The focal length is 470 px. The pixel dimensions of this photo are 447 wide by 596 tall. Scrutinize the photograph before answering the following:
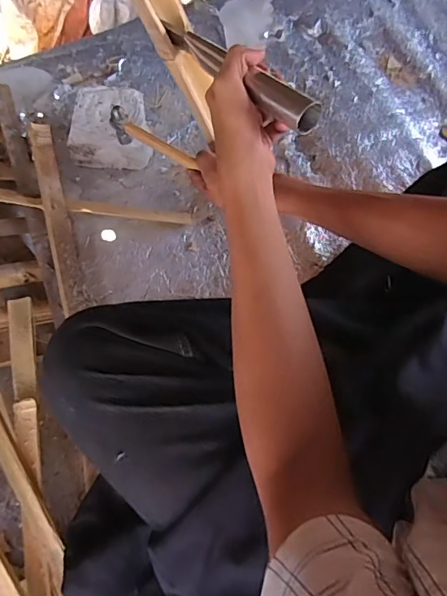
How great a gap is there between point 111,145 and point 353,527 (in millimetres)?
604

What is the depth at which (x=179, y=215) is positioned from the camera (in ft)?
2.439

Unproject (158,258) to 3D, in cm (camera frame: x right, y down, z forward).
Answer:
(-10.3, -6.5, 72.6)

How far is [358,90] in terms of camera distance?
0.836 m

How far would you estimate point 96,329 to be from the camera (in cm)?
47.9

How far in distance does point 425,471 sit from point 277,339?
0.614 feet

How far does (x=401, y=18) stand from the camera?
0.883 metres

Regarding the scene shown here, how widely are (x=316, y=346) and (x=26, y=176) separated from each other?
540 mm

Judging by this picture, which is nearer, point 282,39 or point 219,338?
point 219,338

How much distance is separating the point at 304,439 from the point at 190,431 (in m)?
0.147

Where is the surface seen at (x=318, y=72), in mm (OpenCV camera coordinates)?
(175, -419, 845)

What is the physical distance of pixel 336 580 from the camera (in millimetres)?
255

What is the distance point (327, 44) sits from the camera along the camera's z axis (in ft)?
2.850

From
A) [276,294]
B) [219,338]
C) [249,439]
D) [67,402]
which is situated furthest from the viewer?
[219,338]

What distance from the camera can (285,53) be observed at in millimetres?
849

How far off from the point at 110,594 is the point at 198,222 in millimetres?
487

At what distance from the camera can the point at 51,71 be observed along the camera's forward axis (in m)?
0.817

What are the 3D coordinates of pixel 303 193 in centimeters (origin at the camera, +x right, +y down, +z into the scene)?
(8.6, -11.7, 51.6)

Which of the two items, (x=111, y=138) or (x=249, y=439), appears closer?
(x=249, y=439)

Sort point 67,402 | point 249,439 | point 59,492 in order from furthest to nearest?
point 59,492 → point 67,402 → point 249,439

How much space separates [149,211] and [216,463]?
38.8 centimetres

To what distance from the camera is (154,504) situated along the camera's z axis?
1.604ft

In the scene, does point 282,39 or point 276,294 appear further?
point 282,39
